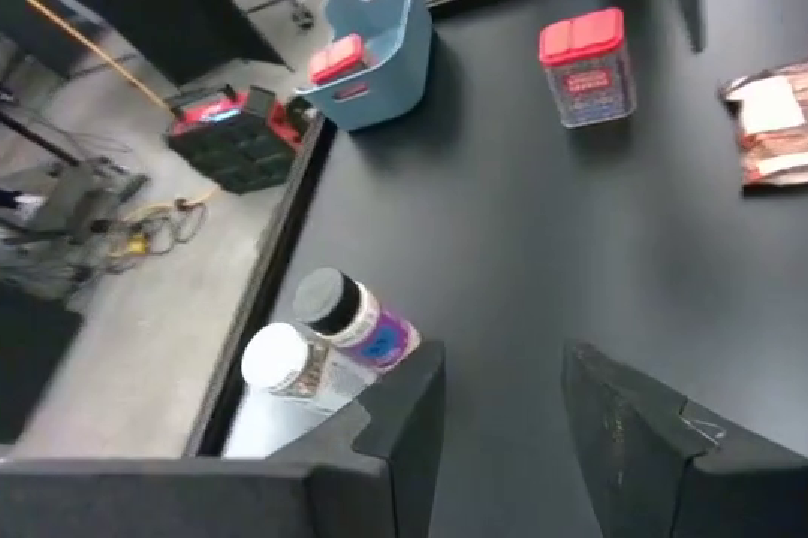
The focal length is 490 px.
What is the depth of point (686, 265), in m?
0.340
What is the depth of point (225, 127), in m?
1.866
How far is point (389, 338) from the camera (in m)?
0.363
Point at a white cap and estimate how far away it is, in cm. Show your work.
Location: (274, 353)
Endpoints: (247, 383), (298, 332)
Span in the image = √((298 − 247)² + (383 − 332)²) = 72 px
Real span ≈ 4.5 cm
Depth = focal length × real span ÷ span in the image = 490 × 4.5 ÷ 72 = 30.6 cm
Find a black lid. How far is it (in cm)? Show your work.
Location: (328, 292)
Endpoints: (298, 284), (354, 316)
Span in the image = √((354 − 298)² + (316 − 284)²) = 64 px
Real span ≈ 4.4 cm
Depth = focal length × real span ÷ span in the image = 490 × 4.4 ÷ 64 = 33.7 cm
